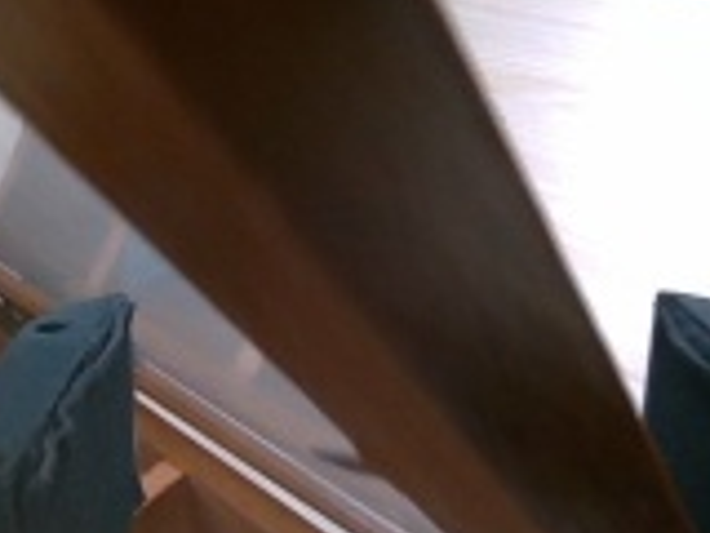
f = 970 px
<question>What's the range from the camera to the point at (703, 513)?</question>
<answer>3.5 inches</answer>
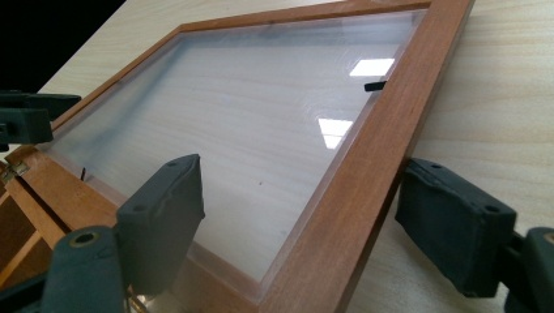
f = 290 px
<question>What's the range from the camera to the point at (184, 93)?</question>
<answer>9.4 inches</answer>
